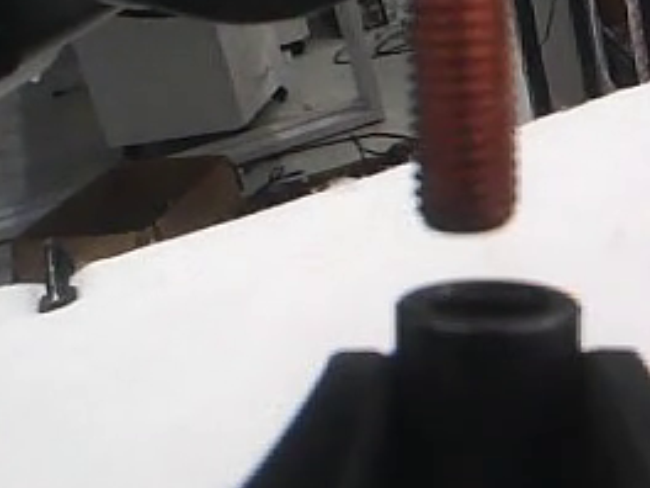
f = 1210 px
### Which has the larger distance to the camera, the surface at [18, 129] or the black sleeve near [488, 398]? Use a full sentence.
Depth comparison of the surface at [18, 129] and the black sleeve near [488, 398]: the farther is the surface at [18, 129].

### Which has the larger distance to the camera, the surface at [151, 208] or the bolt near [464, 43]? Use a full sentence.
Depth comparison of the surface at [151, 208] and the bolt near [464, 43]: the farther is the surface at [151, 208].

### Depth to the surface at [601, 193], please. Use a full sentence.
The surface at [601, 193] appears at a camera distance of 66.2 centimetres.

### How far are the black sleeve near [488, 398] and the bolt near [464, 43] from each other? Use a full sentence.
distance from the black sleeve near [488, 398] to the bolt near [464, 43] is roughly 3.1 centimetres

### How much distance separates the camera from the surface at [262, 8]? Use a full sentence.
In this image, the depth of the surface at [262, 8] is roughly 16.8 centimetres.

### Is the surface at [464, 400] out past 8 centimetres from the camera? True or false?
true

